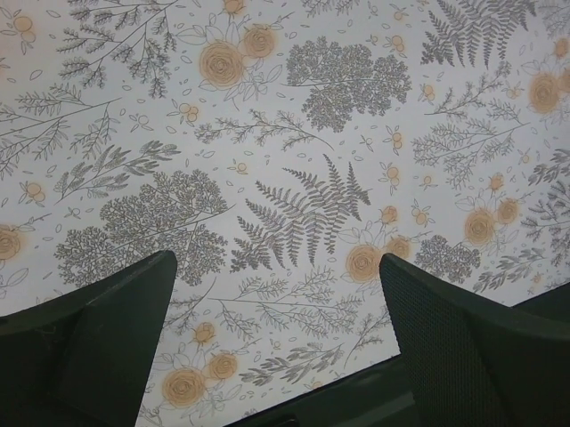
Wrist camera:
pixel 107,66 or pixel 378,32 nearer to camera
Pixel 107,66.
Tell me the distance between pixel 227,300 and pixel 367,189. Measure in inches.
~7.0 in.
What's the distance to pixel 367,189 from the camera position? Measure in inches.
~14.0 in.
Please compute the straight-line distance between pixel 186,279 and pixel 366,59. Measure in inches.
~10.8 in.
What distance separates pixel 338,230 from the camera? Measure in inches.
~13.9 in.
